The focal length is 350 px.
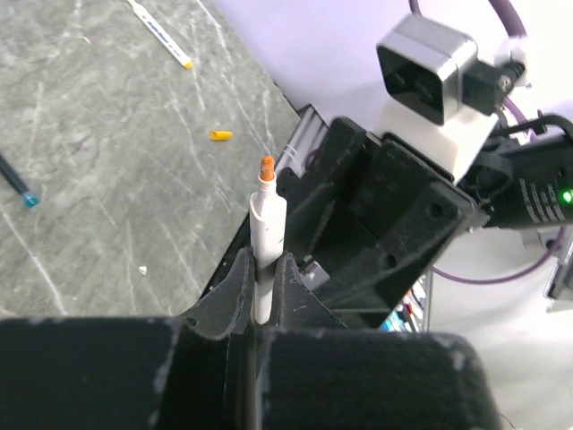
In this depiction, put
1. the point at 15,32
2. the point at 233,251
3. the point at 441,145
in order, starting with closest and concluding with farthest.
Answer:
the point at 441,145, the point at 15,32, the point at 233,251

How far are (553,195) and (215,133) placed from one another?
398 millimetres

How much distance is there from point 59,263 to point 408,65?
1.046 ft

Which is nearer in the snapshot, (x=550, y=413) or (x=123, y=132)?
(x=123, y=132)

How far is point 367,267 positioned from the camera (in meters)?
0.177

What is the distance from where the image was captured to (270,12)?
60.7cm

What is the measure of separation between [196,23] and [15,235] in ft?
1.308

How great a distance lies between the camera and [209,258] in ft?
1.418

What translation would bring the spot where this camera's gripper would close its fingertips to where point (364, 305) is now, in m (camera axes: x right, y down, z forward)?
(0.050, 0.031, 0.043)

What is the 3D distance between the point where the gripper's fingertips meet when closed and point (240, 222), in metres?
0.340

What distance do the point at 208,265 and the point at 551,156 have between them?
1.144 feet

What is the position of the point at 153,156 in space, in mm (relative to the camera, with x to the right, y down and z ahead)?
(-155, -72, 411)

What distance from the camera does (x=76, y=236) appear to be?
1.071 feet

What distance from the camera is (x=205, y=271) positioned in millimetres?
423

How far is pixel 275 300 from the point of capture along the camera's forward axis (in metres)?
0.093

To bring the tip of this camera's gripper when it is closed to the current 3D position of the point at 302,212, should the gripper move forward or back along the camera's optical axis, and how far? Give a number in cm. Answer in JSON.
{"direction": "forward", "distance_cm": 5.3}

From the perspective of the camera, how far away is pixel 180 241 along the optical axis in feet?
1.339

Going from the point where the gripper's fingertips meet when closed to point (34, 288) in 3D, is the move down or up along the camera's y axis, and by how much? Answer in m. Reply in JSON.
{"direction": "down", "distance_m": 0.042}

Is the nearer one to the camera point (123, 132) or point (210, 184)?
point (123, 132)

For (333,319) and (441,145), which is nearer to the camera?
(333,319)

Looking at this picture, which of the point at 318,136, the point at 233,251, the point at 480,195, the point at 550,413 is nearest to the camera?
the point at 480,195

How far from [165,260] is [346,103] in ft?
1.555

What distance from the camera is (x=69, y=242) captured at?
1.053 feet

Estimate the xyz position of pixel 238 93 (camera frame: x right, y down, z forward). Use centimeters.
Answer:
(-7.4, -19.7, 55.6)

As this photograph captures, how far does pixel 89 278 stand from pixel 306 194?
0.241 metres

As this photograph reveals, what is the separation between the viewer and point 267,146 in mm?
575

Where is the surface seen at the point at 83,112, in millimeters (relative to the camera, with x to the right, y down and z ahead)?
(-211, -110, 363)
